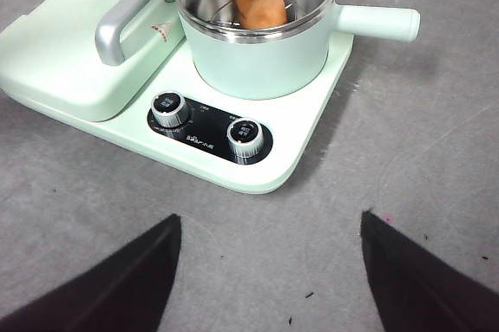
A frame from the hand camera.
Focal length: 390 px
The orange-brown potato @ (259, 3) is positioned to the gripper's left.
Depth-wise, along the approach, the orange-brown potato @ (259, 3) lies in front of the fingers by 29 cm.
